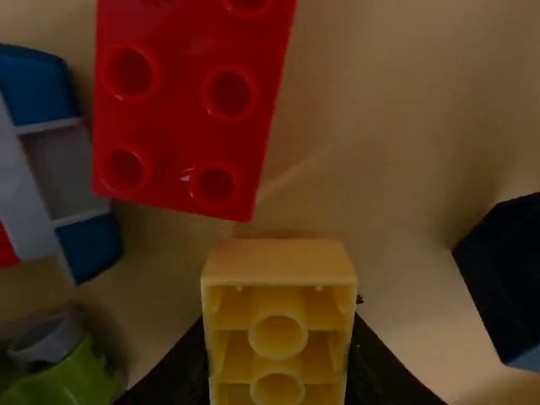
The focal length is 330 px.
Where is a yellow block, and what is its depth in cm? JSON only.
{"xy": [278, 325], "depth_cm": 7.6}
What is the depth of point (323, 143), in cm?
8.2
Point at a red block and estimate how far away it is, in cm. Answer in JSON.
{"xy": [190, 110], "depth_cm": 5.7}
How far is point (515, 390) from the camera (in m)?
0.110
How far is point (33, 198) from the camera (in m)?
0.063
